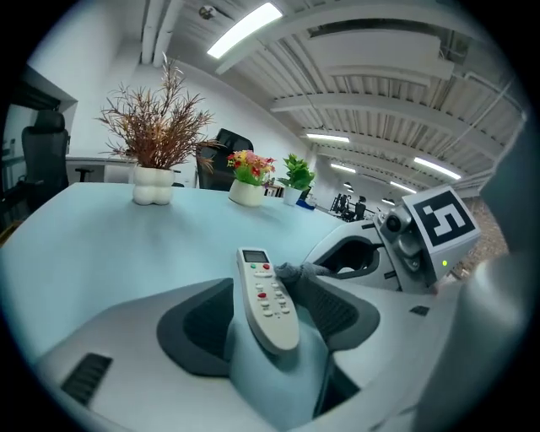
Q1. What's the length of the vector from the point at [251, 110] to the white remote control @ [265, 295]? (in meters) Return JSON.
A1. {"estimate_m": 3.91}

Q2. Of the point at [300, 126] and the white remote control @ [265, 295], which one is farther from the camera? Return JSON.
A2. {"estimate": "point at [300, 126]"}

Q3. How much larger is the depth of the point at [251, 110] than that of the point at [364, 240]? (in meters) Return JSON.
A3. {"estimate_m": 2.66}

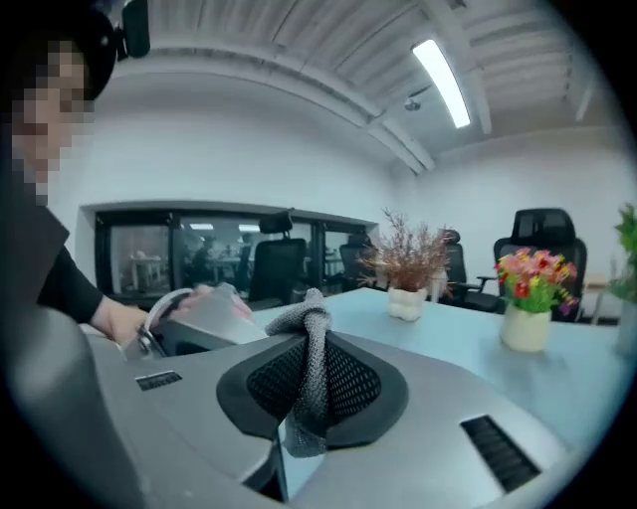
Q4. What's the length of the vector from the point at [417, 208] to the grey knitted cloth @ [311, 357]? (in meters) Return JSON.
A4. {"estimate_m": 3.30}

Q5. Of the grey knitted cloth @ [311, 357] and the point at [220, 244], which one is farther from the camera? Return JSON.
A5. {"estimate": "point at [220, 244]"}

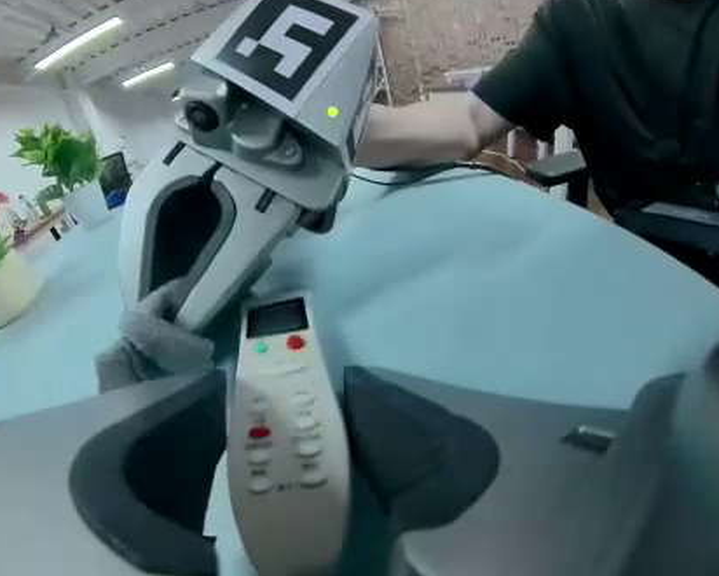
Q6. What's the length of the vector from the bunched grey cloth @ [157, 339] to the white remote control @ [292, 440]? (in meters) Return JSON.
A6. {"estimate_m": 0.07}

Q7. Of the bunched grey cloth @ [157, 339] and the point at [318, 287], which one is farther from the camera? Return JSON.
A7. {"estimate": "point at [318, 287]"}

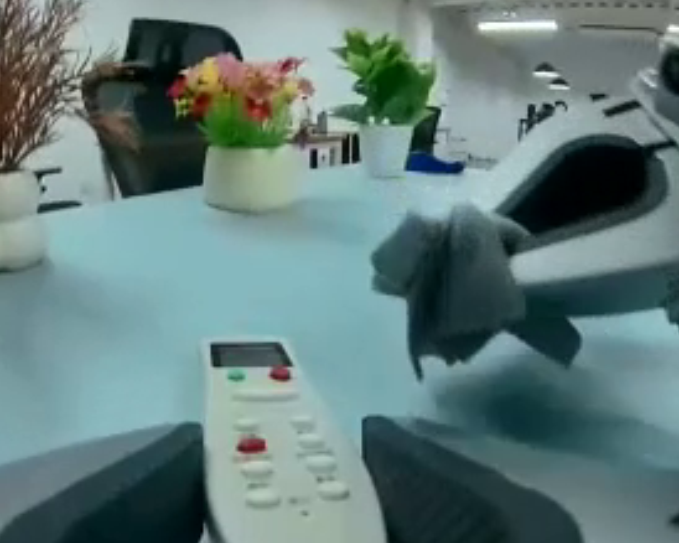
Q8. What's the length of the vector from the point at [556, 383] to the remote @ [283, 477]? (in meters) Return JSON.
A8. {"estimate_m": 0.16}

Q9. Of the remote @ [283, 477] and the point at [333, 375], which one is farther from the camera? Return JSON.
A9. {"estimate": "point at [333, 375]"}

